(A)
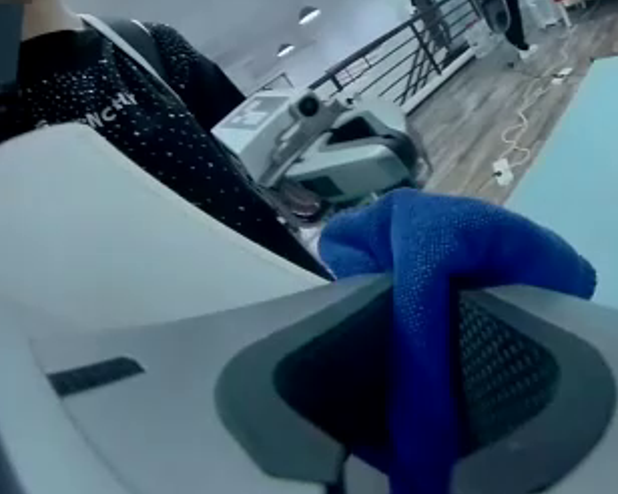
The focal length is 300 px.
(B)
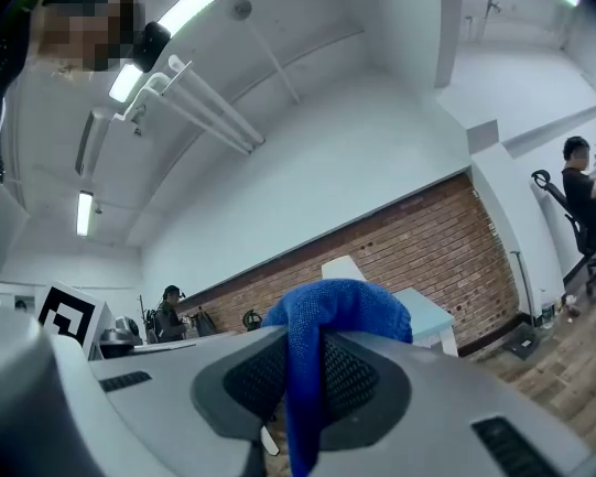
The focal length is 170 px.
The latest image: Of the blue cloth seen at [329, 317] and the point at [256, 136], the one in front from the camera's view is the blue cloth seen at [329, 317].
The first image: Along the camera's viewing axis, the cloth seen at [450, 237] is 9 cm out.
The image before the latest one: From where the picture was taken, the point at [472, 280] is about 9 cm away.
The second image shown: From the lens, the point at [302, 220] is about 151 cm away.
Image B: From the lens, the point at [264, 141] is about 191 cm away.
